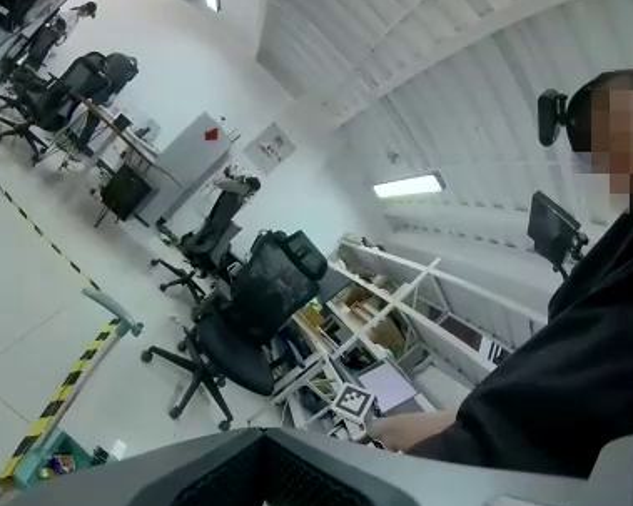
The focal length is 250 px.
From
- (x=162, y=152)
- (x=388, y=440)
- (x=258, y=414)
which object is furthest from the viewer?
(x=162, y=152)

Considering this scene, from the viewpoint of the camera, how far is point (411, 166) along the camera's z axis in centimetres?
337.3

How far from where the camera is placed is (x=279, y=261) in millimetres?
1587

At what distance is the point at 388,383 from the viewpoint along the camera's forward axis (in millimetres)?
1365

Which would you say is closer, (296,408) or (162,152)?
(296,408)

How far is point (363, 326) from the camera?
2.42 metres

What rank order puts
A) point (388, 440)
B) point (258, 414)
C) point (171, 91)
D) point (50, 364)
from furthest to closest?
point (171, 91) > point (258, 414) > point (50, 364) > point (388, 440)

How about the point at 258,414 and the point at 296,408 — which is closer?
the point at 258,414

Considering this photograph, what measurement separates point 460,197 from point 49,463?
3.91m

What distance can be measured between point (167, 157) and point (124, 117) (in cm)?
105.3

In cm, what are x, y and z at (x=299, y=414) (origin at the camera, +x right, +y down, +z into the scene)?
(-9.3, 138.5, 188.8)

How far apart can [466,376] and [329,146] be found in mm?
3576

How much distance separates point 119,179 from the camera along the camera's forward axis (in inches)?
87.65

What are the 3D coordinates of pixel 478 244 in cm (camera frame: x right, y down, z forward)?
(205.3, -17.1, 311.8)

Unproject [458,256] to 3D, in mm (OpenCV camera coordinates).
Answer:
(1812, -10, 3184)

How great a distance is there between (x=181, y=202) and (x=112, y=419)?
3058mm

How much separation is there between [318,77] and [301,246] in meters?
2.77

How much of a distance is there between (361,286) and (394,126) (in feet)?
6.46

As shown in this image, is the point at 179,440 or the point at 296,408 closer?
the point at 179,440

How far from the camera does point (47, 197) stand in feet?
4.28

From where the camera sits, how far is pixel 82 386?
320mm

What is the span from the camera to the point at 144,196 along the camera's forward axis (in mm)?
2418

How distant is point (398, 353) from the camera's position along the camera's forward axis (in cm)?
243.3
